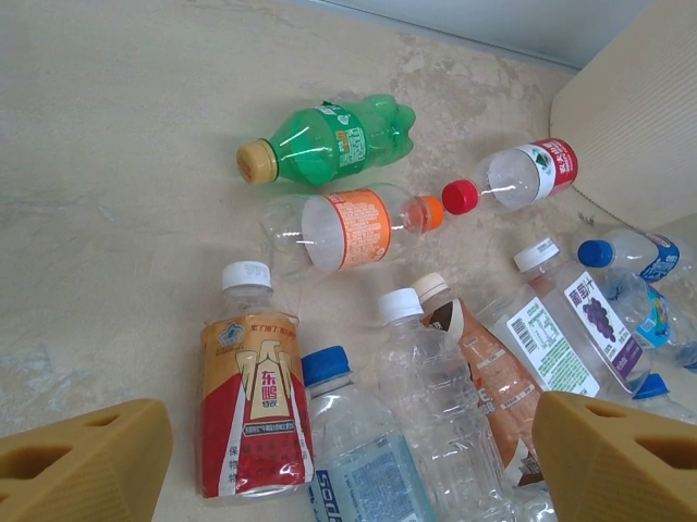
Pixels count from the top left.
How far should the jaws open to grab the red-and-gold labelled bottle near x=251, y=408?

5.4 centimeters

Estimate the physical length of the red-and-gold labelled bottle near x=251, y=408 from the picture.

13.0 centimeters

